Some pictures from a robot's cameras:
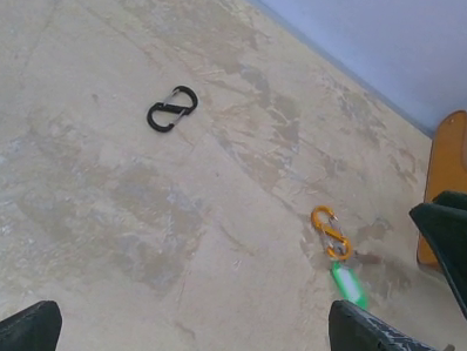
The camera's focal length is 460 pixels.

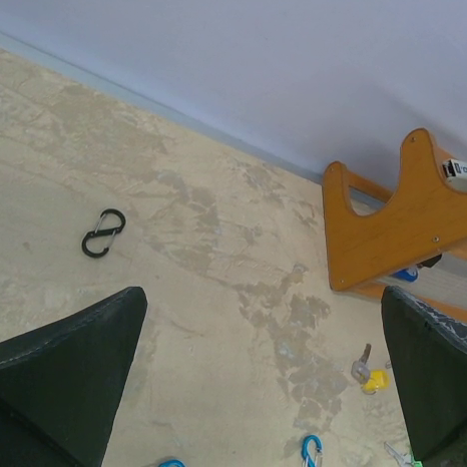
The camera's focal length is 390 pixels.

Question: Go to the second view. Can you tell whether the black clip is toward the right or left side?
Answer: left

